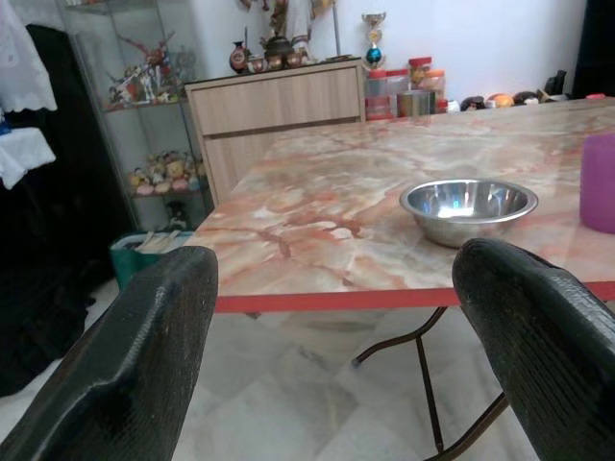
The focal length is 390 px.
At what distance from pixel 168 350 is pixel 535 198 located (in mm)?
372

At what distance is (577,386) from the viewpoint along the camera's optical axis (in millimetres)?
61

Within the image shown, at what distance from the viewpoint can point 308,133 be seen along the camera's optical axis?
40.53 inches

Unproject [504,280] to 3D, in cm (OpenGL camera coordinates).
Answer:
(3.9, -1.0, -7.9)

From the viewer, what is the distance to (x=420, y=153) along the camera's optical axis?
72.3cm

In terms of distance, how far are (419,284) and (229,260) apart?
0.196 m

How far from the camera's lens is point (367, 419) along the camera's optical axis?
40.79 inches

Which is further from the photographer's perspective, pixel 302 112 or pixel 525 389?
pixel 302 112

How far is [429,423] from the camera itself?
998mm

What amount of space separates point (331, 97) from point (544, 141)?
0.689 meters

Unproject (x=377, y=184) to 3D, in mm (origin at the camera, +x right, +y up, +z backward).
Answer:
(99, 69, -581)

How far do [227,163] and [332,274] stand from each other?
1082 millimetres

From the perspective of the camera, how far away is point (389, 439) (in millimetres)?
971

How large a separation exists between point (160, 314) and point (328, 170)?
0.638m

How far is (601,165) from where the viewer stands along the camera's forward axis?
0.346 meters

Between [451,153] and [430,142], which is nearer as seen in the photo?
[451,153]

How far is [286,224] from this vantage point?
1.592 feet

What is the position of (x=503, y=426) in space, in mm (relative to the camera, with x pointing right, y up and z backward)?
(476, -482, -965)

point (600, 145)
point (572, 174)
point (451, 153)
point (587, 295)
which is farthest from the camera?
point (451, 153)

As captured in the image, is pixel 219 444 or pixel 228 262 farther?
pixel 219 444

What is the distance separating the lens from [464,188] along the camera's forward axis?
420 millimetres

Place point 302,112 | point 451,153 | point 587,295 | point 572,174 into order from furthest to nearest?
point 302,112, point 451,153, point 572,174, point 587,295

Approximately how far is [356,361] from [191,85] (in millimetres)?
1020
